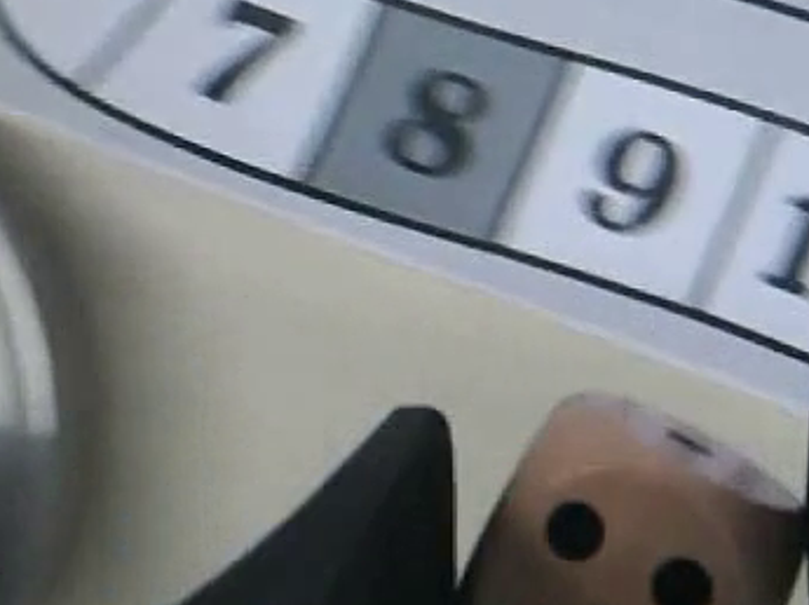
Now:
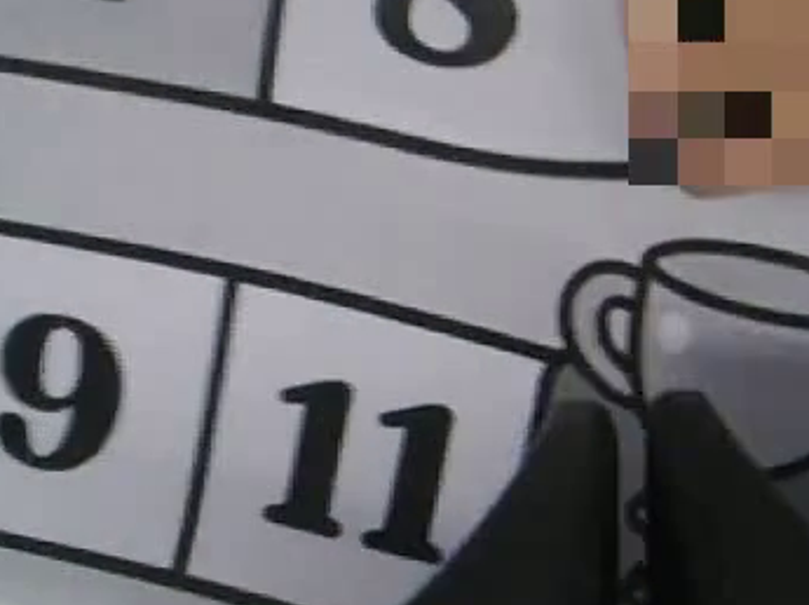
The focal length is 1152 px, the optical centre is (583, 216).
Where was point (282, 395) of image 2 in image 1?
[786, 200]
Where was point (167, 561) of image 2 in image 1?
[690, 301]
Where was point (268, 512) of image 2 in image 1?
[759, 274]
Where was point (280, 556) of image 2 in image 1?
[763, 305]
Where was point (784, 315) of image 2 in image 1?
out of view
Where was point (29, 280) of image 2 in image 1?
[640, 103]
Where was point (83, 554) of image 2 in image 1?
[631, 289]
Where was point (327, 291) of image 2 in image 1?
out of view
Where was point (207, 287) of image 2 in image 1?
[761, 125]
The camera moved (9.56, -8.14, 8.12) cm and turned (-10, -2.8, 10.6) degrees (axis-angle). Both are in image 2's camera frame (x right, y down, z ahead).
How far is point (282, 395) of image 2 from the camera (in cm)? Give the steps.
Same point in image 1: (786, 200)
Lens distortion: small
With the camera's turn undone = (786, 200) rotated by (10, 2.8, -10.6) degrees = (824, -48)
Shift in x = 824 - 282 = 542 px
Pixels from centre = 824 - 583 = 241 px
Depth = (focal length * move right - pixels from centre * move ahead) / shift = (1152 * 9.56 - 241 * 8.12) / 542 = (11013.12 - 1956.92) / 542 = 9056.2 / 542 = 16.7 cm
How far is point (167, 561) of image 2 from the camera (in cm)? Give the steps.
Same point in image 1: (690, 301)
Lens distortion: small
With the camera's turn undone = (690, 301) rotated by (10, 2.8, -10.6) degrees = (743, 74)
Shift in x = 743 - 167 = 576 px
Pixels from centre = 743 - 583 = 160 px
Depth = (focal length * move right - pixels from centre * move ahead) / shift = (1152 * 9.56 - 160 * 8.12) / 576 = (11013.12 - 1299.2) / 576 = 9713.92 / 576 = 16.9 cm
